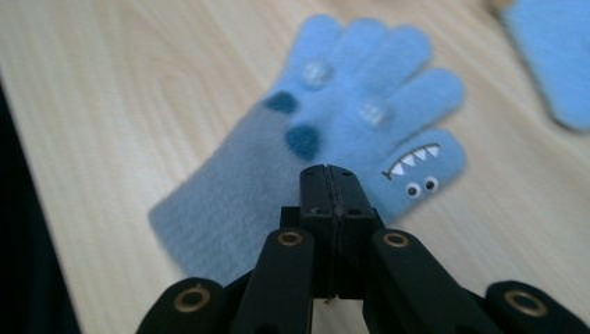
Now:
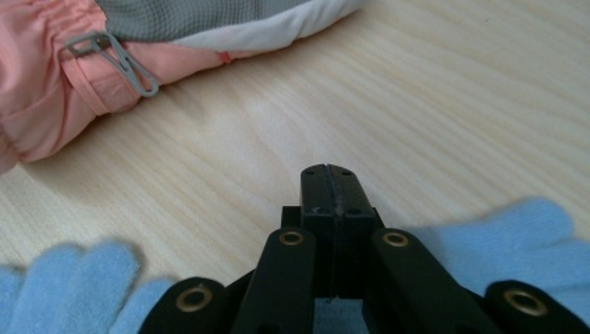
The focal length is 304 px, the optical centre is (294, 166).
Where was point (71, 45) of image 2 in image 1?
out of view
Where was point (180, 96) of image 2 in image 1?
out of view
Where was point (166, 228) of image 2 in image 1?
[463, 38]
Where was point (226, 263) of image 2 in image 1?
[523, 74]
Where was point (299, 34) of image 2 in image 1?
out of view
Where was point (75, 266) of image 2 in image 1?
[386, 51]
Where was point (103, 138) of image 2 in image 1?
out of view
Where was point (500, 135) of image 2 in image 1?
out of view
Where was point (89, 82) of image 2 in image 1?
out of view
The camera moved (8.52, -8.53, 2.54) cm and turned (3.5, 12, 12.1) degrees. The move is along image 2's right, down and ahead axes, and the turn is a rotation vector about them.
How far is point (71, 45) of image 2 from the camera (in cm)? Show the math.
In image 1: out of view, so can't triangulate
Depth ≈ 10.8 cm
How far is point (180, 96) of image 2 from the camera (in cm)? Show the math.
In image 1: out of view, so can't triangulate
Depth ≈ 14.5 cm
